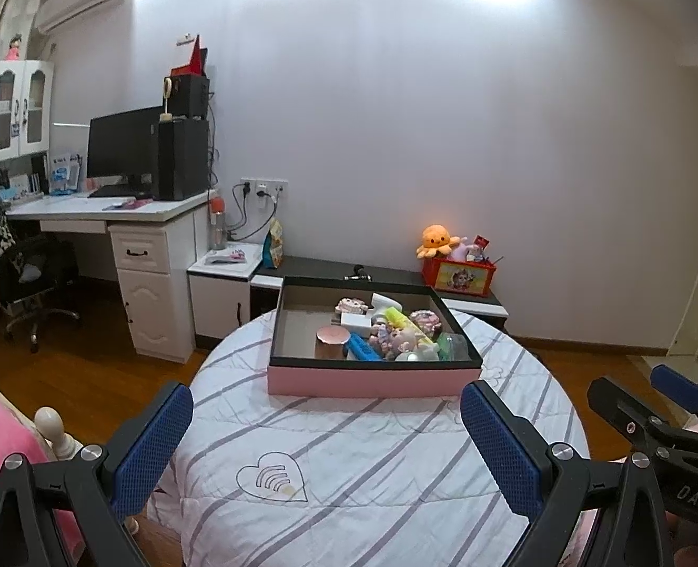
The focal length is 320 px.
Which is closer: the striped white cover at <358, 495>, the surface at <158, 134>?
The striped white cover at <358, 495>, I think.
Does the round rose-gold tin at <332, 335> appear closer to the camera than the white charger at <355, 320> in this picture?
yep
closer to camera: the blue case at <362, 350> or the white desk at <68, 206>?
The blue case is in front.
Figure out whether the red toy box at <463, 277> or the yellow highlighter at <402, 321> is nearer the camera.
The yellow highlighter, it seems.
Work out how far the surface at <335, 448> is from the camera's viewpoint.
It's about 311 millimetres away.
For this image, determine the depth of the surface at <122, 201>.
About 1194 millimetres from the camera.
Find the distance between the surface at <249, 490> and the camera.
It's about 247 millimetres away.
